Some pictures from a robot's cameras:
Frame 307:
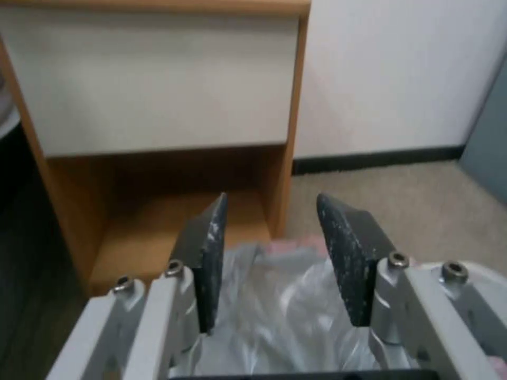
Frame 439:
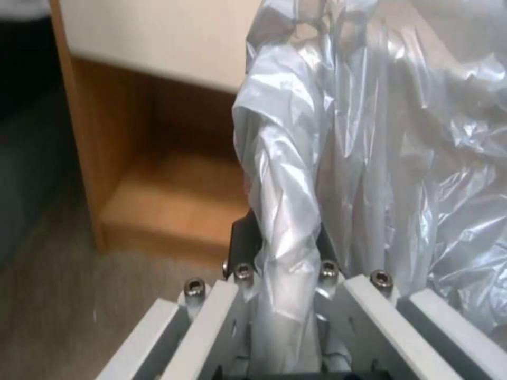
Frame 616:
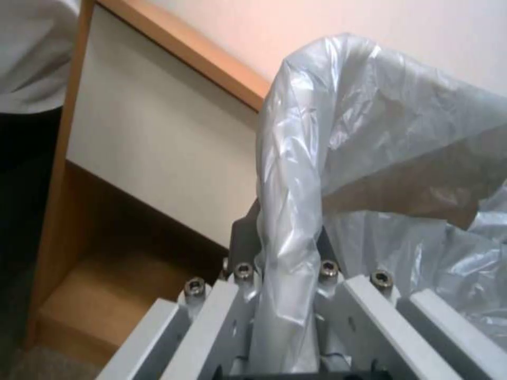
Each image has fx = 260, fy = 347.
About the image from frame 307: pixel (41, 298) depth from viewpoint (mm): 532
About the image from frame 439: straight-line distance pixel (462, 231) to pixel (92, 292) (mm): 498
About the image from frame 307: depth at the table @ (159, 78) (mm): 353
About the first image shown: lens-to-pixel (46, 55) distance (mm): 314
